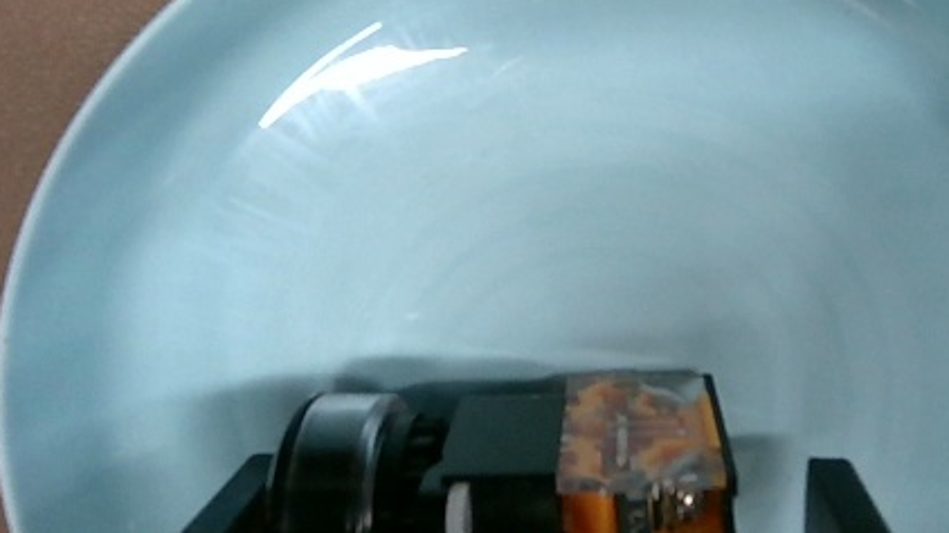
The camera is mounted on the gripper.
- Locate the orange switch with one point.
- (576, 529)
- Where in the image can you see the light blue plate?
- (619, 122)
